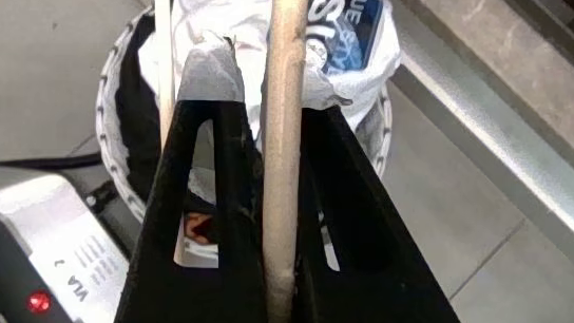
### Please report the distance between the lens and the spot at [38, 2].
119.0 cm

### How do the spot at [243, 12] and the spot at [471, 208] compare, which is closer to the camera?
the spot at [243, 12]

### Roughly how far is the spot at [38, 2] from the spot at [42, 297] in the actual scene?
58.6 cm

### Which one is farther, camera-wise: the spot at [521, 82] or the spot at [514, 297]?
the spot at [514, 297]

